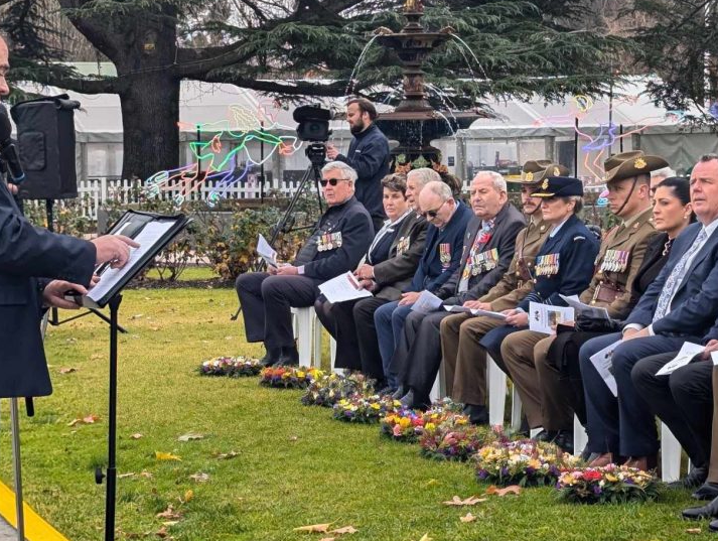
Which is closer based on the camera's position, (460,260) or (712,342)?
(712,342)

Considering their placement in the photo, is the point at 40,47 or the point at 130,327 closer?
the point at 130,327

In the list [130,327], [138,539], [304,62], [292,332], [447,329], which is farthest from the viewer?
[304,62]

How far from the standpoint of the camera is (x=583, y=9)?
100ft

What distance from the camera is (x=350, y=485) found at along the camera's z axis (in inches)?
338

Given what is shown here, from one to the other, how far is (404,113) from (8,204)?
12.2 metres

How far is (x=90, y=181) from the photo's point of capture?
29.5m

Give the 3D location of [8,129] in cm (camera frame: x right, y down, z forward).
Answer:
(-131, -52, 574)

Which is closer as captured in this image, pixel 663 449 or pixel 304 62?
pixel 663 449

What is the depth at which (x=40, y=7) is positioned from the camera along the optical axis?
2938 cm

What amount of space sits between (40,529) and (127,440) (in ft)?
8.76

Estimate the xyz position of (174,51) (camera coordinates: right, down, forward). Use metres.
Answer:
(-3.64, -4.32, 30.36)

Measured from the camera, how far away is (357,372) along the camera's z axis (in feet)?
41.5

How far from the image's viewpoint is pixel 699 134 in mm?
37330

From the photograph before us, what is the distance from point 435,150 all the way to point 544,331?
8.66 meters

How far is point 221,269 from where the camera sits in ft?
74.5

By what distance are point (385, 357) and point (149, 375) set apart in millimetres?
2663

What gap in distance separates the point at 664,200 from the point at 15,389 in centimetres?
488

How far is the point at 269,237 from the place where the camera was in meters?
21.7

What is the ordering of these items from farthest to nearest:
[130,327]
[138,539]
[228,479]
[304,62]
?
[304,62] > [130,327] > [228,479] > [138,539]

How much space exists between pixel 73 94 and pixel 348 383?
24.6 meters

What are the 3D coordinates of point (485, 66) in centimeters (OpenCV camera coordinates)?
(225, -360, 2691)

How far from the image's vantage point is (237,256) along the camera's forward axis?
2246 cm
